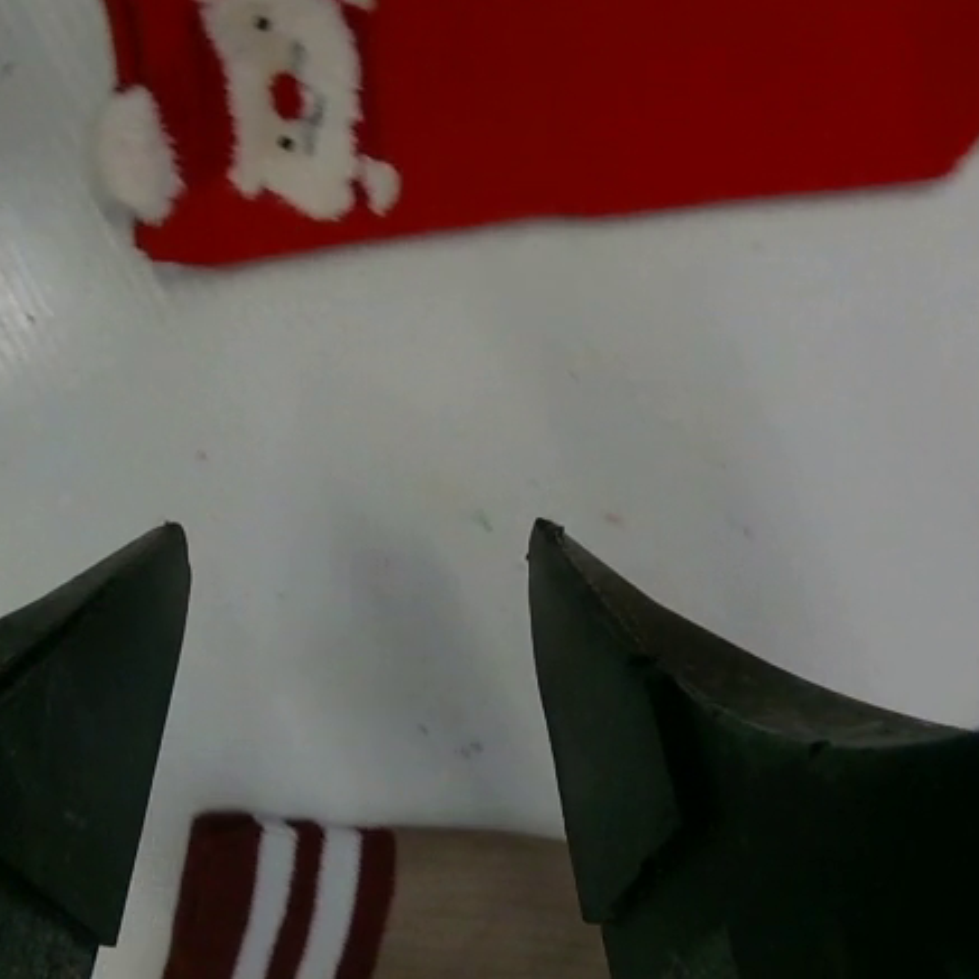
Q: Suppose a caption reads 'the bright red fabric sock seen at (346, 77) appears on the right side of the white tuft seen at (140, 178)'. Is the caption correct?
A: Yes.
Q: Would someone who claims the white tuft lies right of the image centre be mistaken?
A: Yes.
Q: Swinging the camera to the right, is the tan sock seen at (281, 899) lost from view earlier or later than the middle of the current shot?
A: Earlier.
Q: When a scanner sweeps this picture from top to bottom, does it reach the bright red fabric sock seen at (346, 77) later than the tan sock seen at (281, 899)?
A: No.
